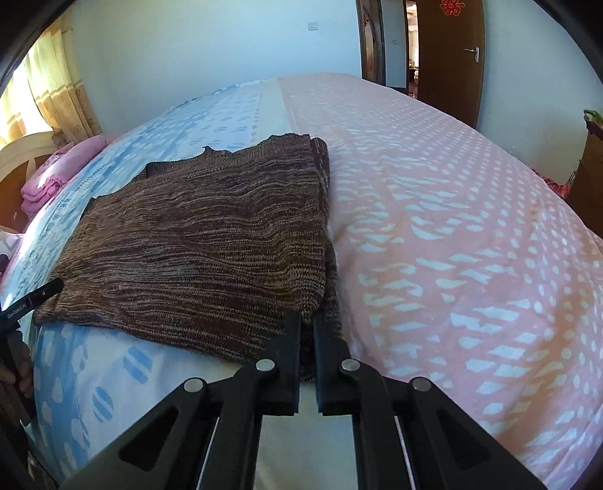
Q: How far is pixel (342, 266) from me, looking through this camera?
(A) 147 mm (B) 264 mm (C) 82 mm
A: (A)
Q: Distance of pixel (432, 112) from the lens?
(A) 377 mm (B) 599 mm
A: (A)
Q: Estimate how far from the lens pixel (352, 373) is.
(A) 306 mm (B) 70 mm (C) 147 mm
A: (B)
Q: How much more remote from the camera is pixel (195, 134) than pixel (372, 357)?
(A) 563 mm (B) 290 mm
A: (B)
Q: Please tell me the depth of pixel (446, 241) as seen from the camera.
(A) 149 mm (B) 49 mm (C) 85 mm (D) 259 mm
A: (A)
